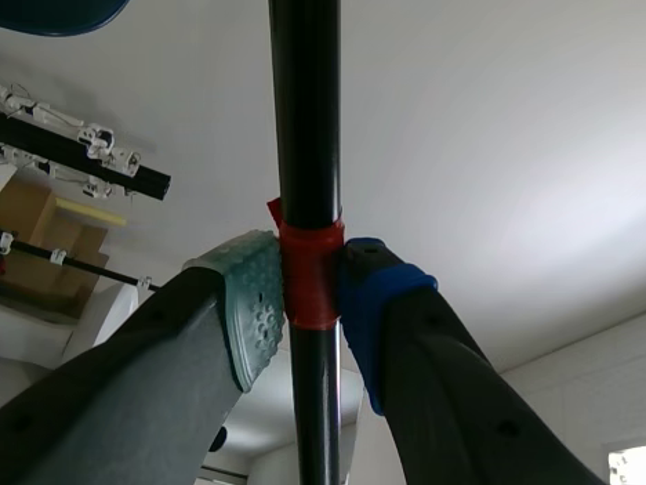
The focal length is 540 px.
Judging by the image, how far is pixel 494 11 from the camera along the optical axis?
120.4cm

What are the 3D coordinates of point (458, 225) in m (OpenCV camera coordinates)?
(0.487, -0.059, 1.907)

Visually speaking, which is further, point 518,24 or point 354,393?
point 354,393

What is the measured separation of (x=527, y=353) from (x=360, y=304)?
2.840 m

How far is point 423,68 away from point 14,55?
3.963 ft

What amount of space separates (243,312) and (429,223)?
1861 mm

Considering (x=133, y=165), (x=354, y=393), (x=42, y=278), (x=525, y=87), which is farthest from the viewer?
(x=354, y=393)

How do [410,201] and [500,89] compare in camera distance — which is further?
[410,201]

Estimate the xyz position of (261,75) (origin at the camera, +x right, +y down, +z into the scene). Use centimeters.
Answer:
(-16.8, -46.4, 150.9)

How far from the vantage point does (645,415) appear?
1955mm

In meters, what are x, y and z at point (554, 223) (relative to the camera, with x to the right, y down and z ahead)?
(0.787, -0.066, 1.784)

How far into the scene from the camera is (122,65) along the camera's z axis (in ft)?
5.205

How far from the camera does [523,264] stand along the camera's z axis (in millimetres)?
2025

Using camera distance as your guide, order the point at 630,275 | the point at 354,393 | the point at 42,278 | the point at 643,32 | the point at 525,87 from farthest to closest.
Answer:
the point at 354,393 > the point at 42,278 > the point at 630,275 > the point at 525,87 > the point at 643,32

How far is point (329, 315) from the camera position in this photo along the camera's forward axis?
0.126m

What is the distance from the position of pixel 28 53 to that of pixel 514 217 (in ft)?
5.241

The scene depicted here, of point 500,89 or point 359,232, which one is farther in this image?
point 359,232

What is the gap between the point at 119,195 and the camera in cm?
215.9

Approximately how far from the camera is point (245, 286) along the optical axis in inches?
4.26

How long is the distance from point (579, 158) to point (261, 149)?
3.203 feet

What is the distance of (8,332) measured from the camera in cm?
210.0

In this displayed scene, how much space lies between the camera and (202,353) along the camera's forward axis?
0.095m

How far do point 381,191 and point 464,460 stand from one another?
1788 mm
